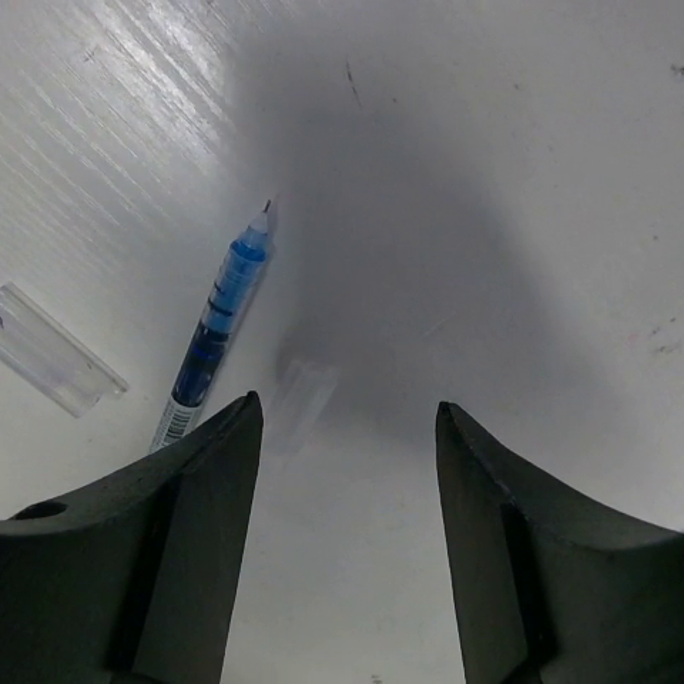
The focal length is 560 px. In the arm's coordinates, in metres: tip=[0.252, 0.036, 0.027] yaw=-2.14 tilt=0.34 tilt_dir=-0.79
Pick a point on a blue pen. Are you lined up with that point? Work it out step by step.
Blue pen: pixel (217, 335)
Spot straight below the gripper: (346, 367)
Error right in the picture ≈ -0.034 m
Error up in the picture ≈ 0.016 m
Picture right, in the arm's axes = (cos(yaw), sin(yaw)) = (cos(-2.14), sin(-2.14)) = (-0.539, -0.842)
Picture up, in the arm's axes = (-sin(yaw), cos(yaw)) = (0.842, -0.539)
Move = error right × picture right + error up × picture up = -0.034 × (-0.539, -0.842) + 0.016 × (0.842, -0.539) = (0.032, 0.020) m
New position = tip + move = (0.252, 0.036) + (0.032, 0.020) = (0.284, 0.056) m
Length of the move = √(0.032² + 0.020²) = 0.038 m
Lined up (within 0.02 m)? 0.038 ≥ 0.02, so no
